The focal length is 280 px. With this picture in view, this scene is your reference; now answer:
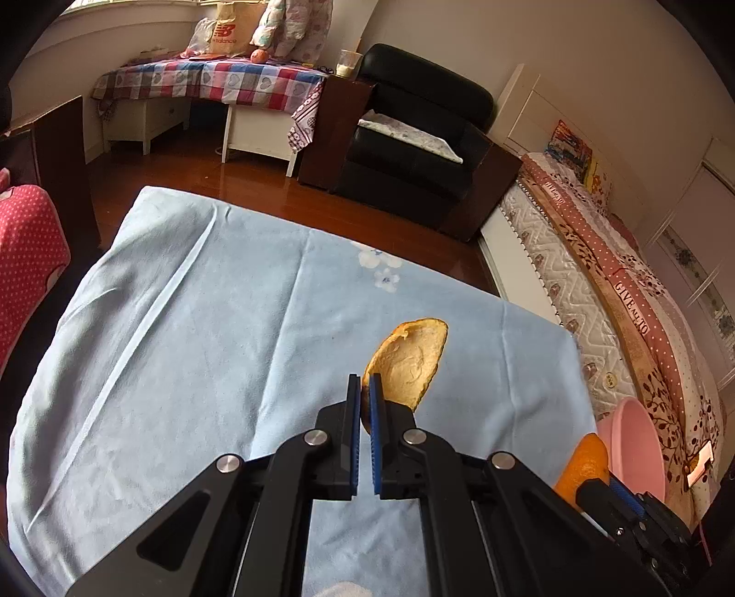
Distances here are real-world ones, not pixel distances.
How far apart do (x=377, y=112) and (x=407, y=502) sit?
1.571 metres

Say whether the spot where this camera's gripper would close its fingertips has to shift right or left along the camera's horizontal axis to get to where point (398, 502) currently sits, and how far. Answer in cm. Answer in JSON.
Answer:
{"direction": "right", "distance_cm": 2.0}

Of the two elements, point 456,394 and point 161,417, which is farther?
point 456,394

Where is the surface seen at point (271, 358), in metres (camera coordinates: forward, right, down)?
(0.176, -0.061, 0.030)

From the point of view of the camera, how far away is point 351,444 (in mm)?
79

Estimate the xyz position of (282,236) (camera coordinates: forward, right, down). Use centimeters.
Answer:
(23.0, -7.1, -6.5)

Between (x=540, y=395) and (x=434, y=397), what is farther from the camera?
(x=540, y=395)

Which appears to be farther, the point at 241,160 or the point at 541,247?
the point at 241,160

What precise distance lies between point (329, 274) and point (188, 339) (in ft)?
0.402

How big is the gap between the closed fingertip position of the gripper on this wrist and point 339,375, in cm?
5.8

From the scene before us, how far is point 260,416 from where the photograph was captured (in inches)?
5.96

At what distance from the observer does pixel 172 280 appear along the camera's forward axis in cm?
17.5

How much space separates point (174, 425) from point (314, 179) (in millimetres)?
1253

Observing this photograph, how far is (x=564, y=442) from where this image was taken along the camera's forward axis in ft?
0.703

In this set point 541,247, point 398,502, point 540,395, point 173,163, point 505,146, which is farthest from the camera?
point 505,146

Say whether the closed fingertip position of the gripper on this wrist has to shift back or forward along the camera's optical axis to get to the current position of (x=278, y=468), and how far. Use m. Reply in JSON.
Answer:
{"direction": "back", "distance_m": 0.067}

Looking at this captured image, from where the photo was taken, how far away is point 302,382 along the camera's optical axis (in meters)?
0.174

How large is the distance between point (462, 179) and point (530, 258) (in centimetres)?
46.2

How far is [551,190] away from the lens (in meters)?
0.932

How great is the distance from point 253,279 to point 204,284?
3.9cm

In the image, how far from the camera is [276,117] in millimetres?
984

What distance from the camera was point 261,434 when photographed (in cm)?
14.5

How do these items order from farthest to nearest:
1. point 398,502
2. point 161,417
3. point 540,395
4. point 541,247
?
1. point 541,247
2. point 540,395
3. point 398,502
4. point 161,417

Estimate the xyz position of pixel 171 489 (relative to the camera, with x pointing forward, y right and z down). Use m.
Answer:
(0.104, -0.105, 0.096)

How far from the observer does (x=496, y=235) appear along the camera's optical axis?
1202mm

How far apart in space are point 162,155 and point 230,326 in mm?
1567

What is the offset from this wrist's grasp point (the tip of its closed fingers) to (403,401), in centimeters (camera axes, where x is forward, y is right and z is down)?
(0.5, 1.9, 1.0)
